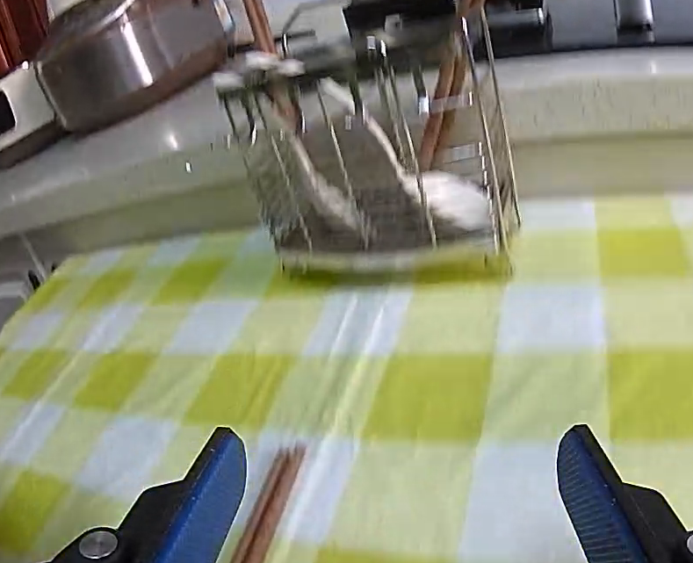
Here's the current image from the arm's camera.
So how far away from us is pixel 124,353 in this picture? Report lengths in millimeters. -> ~379 millimeters.
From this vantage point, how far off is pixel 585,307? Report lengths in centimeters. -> ~27.3 centimeters.
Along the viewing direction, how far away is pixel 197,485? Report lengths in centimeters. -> ~9.5 centimeters.
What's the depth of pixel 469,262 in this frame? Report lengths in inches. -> ~13.4 inches.
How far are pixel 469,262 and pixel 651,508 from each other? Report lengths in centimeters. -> ~26.8 centimeters.
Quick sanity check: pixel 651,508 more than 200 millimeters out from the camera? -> Nope.
